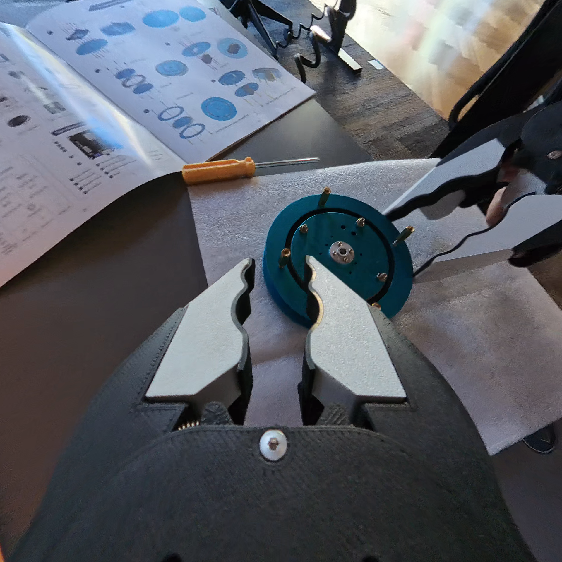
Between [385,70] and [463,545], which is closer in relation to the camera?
[463,545]

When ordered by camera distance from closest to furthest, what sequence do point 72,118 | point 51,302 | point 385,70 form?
1. point 51,302
2. point 72,118
3. point 385,70

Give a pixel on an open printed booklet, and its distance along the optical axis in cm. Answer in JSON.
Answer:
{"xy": [121, 91], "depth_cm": 25.8}

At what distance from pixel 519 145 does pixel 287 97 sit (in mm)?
251

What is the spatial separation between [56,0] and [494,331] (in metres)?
0.637

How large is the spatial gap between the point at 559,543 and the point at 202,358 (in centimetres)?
26.5

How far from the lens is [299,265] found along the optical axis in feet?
0.586

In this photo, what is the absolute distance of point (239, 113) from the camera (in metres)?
0.277

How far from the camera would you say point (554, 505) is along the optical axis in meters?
0.162

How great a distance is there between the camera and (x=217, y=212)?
0.712 feet

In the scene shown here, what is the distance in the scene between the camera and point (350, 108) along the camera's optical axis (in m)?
1.501

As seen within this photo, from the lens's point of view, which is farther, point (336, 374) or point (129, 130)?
point (129, 130)

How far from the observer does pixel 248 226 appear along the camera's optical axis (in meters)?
0.216

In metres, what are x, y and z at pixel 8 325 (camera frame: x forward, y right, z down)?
(0.161, -0.186, 0.031)

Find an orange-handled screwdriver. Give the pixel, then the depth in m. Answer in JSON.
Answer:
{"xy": [219, 171], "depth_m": 0.226}

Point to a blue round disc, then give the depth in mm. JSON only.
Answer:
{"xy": [359, 273], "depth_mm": 183}

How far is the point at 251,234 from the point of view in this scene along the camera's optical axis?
21.3 centimetres

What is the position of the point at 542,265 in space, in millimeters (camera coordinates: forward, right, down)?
(1201, 1332, -80)

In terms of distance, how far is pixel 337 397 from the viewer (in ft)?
0.218

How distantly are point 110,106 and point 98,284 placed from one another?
19.7 cm
